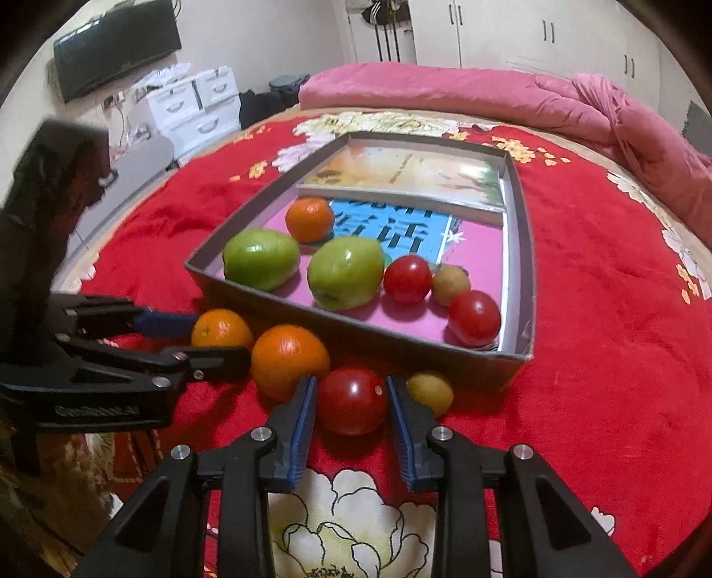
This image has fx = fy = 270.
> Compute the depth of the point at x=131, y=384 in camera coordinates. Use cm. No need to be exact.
The depth is 7 centimetres.
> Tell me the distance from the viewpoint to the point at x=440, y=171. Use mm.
Estimated at 263 millimetres.
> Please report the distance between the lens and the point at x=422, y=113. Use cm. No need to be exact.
Close to 51 centimetres.
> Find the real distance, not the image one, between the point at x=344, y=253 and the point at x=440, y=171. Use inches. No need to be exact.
Best guess: 8 inches.
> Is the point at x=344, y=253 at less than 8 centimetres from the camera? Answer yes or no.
No.
